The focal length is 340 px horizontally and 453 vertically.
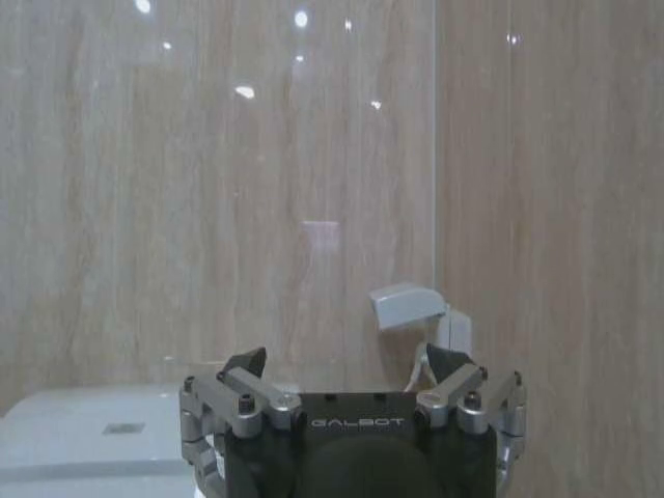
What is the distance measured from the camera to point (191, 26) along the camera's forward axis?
25.70 inches

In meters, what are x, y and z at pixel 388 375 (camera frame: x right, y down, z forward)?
(0.102, 0.168, 0.625)

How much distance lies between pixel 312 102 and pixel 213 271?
0.312 metres

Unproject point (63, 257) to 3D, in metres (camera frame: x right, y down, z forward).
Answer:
(-0.491, 0.004, 0.604)

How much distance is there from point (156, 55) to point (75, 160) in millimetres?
210

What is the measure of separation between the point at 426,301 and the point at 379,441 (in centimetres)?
43.8

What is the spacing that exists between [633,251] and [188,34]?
2.398 ft

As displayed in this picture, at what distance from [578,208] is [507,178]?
0.132 meters

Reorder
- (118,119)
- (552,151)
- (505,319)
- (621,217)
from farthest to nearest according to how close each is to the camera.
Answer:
(118,119), (505,319), (552,151), (621,217)

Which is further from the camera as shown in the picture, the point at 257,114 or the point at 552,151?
the point at 257,114

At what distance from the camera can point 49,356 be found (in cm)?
58.8

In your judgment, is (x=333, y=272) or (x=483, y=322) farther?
(x=333, y=272)

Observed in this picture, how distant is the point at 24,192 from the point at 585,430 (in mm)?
891

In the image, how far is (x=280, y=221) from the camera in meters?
0.641

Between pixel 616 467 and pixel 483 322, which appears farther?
pixel 483 322

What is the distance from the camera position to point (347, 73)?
2.197 ft

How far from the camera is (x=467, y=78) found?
0.588 metres

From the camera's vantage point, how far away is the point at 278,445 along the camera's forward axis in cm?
11.4

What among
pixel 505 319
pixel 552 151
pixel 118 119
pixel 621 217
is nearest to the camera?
pixel 621 217

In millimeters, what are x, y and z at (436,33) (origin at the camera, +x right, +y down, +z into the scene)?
(212, -343, 689)

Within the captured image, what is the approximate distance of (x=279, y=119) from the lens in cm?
65.4

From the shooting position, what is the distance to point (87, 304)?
0.606 metres

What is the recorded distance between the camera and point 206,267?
24.80 inches
